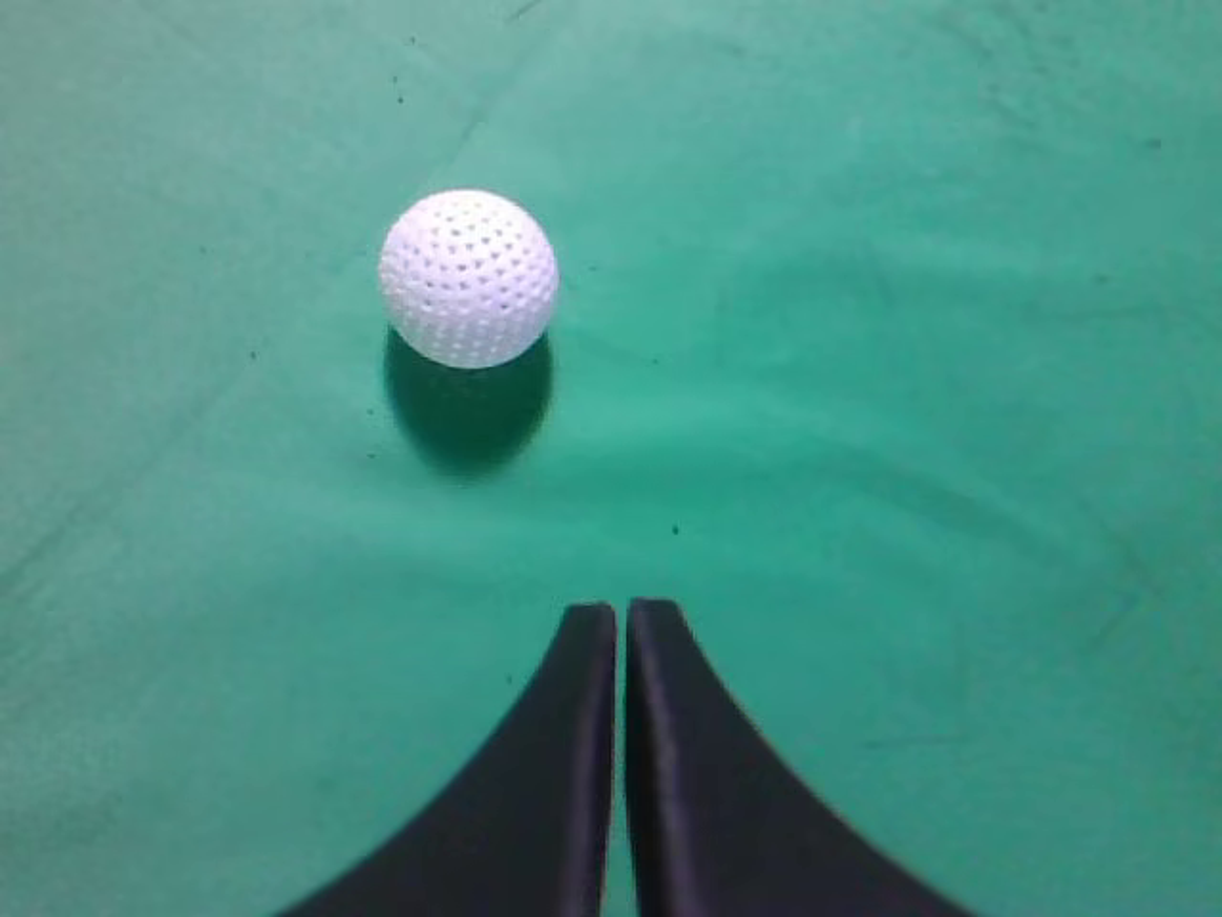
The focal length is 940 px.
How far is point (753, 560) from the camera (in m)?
0.233
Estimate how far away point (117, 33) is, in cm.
22.9
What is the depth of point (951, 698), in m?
0.237
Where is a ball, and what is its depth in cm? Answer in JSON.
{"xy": [468, 276], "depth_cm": 19.4}
